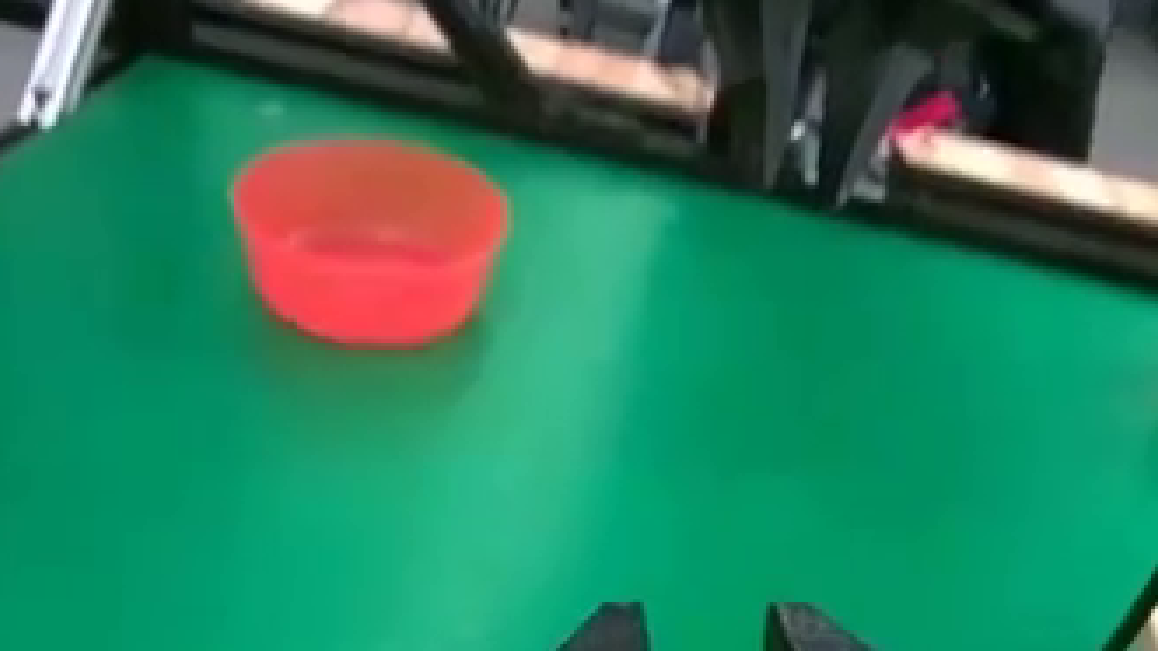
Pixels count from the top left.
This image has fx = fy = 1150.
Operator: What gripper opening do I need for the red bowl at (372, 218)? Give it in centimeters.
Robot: 10.3cm
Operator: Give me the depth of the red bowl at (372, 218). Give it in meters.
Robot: 0.520m
